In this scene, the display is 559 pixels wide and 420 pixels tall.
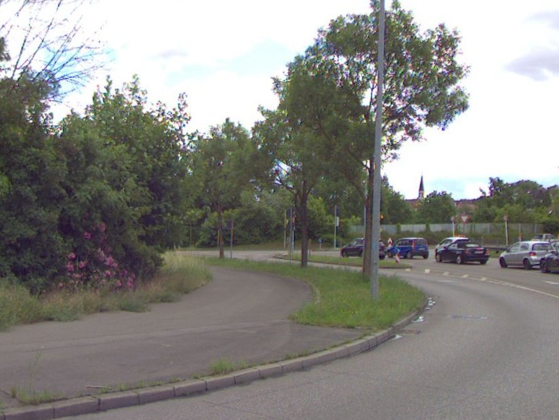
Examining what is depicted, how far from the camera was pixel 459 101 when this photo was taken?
81.2 feet

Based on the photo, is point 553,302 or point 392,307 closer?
point 392,307

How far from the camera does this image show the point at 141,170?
16764mm

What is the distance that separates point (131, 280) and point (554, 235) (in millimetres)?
74009

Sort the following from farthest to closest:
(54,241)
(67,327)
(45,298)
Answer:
1. (54,241)
2. (45,298)
3. (67,327)

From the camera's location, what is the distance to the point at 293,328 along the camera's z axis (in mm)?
11174

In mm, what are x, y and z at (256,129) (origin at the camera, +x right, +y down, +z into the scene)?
(-1118, -3562, 31342)

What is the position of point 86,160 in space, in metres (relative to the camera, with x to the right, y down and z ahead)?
(-4.23, -1.08, 14.31)

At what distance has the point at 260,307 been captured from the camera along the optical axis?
553 inches

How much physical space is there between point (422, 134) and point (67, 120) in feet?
41.9

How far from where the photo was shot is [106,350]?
319 inches

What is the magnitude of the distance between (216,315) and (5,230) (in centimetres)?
450

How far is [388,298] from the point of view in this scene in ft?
54.0

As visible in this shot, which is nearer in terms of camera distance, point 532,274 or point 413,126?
point 413,126

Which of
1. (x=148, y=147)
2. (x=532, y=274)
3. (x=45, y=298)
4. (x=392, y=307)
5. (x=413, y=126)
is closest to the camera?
(x=45, y=298)

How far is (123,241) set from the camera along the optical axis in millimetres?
16746

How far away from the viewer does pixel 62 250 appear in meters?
14.0

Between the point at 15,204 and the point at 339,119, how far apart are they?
12660mm

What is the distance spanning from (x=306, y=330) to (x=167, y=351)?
3.31m

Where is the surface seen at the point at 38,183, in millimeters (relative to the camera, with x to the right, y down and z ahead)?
(-5039, -555, 13421)

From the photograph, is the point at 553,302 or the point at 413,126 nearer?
the point at 553,302

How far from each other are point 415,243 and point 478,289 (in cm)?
2905

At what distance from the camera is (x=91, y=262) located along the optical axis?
48.1 feet
